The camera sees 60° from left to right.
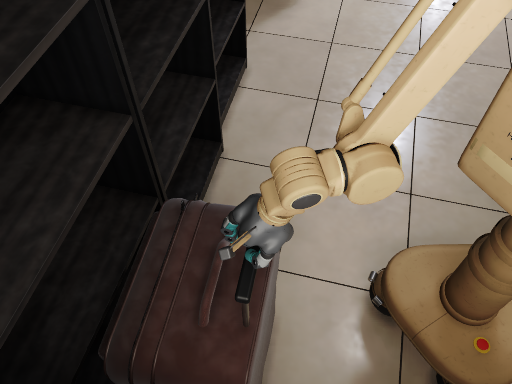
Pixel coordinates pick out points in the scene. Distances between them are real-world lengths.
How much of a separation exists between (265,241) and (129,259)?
69.9cm

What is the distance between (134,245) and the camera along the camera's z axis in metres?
1.30

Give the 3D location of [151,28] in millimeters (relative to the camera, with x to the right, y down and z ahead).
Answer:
(-315, -492, 1329)

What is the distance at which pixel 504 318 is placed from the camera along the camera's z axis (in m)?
1.35

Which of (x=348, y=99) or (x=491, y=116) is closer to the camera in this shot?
(x=348, y=99)

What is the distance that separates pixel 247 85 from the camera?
7.785 feet

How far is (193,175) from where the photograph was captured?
192.6 cm

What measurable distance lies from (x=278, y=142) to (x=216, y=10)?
69.0cm

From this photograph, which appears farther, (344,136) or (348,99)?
(344,136)

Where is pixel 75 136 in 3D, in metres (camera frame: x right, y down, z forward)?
(-0.438, -0.135, 1.071)

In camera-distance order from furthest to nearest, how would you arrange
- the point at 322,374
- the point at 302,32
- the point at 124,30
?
1. the point at 302,32
2. the point at 322,374
3. the point at 124,30

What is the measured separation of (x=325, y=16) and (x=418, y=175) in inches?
50.87

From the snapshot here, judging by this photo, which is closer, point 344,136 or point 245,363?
point 344,136

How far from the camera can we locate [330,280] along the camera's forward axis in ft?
5.61

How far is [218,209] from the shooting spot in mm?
1090

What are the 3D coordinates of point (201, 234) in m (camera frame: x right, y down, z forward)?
(-0.128, 0.100, 1.038)

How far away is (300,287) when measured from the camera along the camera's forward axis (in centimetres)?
169.3

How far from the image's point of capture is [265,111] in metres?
2.26

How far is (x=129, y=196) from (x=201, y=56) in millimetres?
618

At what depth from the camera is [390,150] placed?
615 millimetres

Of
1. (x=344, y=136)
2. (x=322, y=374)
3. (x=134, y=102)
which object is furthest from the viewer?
(x=322, y=374)

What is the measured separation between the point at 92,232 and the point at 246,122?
109.3 centimetres

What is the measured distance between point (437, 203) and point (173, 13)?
1.32 meters
